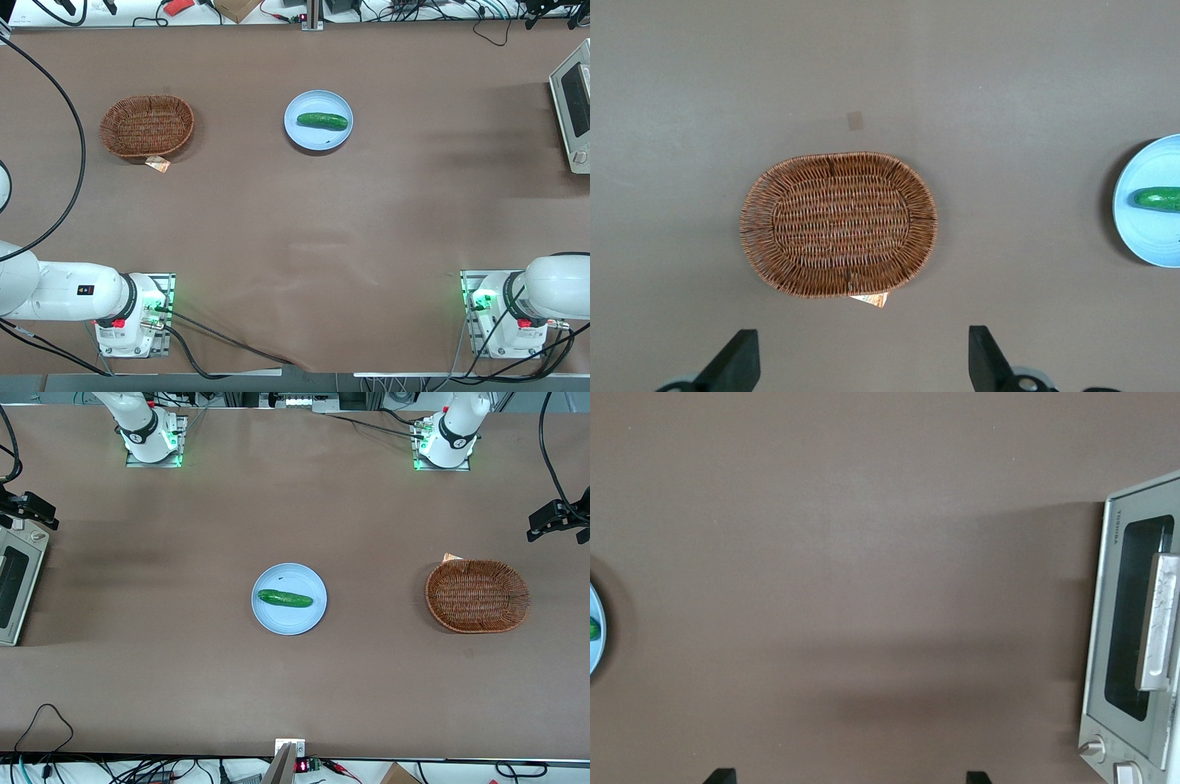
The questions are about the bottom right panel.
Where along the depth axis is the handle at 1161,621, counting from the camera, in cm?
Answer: 37
